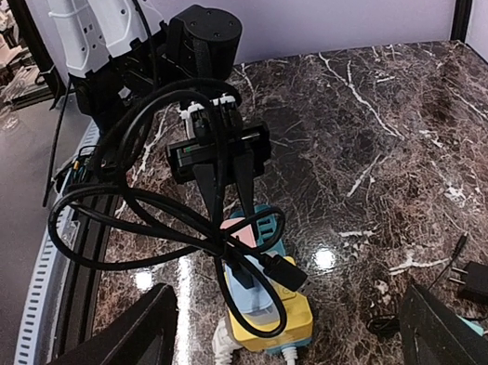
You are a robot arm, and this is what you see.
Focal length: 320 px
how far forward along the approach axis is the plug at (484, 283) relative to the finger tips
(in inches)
Approximately 4.3in.
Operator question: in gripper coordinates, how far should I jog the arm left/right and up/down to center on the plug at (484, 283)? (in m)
Move 0.195m to the right and 0.150m down.
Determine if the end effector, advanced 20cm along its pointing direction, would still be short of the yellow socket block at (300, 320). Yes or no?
No.
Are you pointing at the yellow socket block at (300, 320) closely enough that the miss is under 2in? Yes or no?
No.
